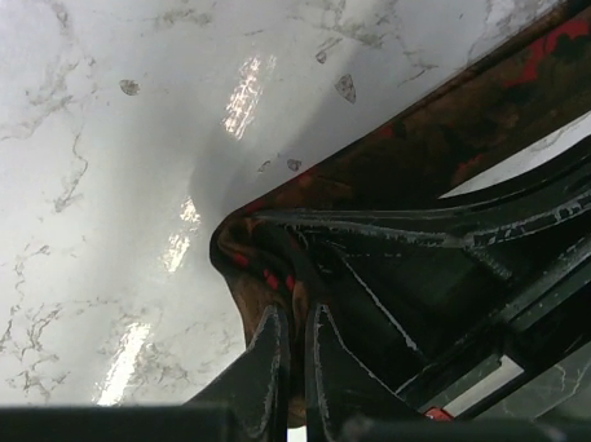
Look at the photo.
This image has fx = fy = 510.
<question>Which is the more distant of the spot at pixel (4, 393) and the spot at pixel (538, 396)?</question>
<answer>the spot at pixel (4, 393)</answer>
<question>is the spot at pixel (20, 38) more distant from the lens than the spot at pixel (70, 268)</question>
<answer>no</answer>
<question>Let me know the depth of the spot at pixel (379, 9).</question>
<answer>about 6.9 inches</answer>
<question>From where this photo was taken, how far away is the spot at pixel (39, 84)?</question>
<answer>about 6.1 inches</answer>
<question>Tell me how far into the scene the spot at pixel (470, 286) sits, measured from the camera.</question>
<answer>about 6.1 inches</answer>
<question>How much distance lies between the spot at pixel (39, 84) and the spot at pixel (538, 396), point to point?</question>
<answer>about 6.7 inches</answer>
